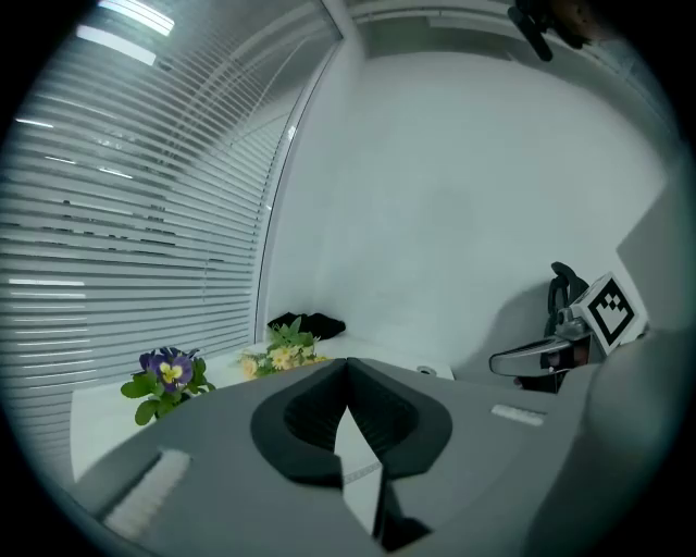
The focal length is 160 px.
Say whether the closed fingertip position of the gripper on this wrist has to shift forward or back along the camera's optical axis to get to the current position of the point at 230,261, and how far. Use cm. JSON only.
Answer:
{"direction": "forward", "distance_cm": 28.1}

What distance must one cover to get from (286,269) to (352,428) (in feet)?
1.604

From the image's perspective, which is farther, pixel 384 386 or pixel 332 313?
pixel 332 313

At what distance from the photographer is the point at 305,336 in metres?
0.353

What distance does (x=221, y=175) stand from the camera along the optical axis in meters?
0.307

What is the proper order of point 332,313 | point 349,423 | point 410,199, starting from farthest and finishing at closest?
point 332,313 > point 410,199 > point 349,423

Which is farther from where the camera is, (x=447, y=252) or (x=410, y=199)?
(x=410, y=199)

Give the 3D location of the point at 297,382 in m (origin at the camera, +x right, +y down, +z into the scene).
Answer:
(-0.024, 0.050, 0.069)

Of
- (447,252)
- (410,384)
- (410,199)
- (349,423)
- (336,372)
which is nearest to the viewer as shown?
(410,384)

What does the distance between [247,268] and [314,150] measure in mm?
514

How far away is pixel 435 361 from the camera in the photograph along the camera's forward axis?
528mm

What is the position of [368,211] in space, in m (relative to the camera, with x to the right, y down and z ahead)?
(0.083, -0.278, 0.654)

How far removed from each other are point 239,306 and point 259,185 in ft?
1.217

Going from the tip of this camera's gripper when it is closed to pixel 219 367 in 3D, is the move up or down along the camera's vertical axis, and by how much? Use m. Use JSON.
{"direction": "down", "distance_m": 0.161}

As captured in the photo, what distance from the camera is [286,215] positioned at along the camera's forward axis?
0.502 meters

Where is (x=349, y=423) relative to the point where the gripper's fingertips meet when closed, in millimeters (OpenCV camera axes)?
(-5, 218, 137)

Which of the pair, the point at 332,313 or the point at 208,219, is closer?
the point at 208,219

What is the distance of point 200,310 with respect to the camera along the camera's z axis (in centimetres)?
32.2

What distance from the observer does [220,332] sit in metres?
0.374

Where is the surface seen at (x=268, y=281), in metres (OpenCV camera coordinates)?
(-0.250, 0.010, 0.481)

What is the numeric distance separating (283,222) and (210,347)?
16.79 inches

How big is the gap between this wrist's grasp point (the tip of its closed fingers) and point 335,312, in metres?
0.601

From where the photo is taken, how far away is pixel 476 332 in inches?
19.17

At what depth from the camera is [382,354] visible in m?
0.554

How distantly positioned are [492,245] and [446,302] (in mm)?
272

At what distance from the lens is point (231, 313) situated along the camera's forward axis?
1.340 ft

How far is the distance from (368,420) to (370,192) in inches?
28.95
